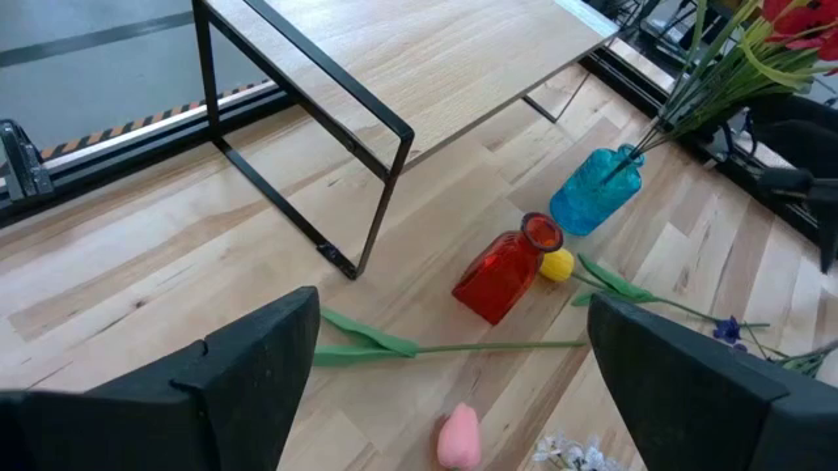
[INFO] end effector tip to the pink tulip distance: 23 cm
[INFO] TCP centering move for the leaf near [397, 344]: Left 3 cm / down 14 cm
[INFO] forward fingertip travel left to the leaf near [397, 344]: 20 cm
